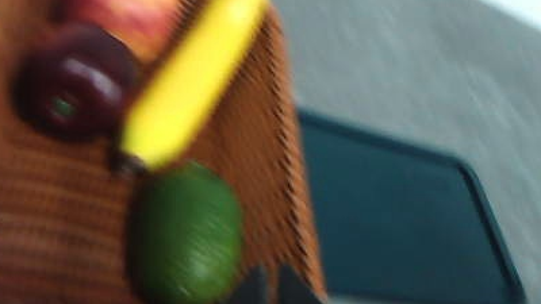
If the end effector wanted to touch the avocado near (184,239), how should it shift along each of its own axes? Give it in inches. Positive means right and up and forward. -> -2, -3, 6
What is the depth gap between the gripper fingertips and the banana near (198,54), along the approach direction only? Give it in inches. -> 11
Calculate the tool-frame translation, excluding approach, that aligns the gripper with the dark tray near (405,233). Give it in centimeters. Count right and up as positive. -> 10, -17
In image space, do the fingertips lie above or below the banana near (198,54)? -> Below
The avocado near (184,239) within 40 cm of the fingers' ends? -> Yes
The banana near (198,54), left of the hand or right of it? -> left
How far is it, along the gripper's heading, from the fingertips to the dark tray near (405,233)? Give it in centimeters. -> 33
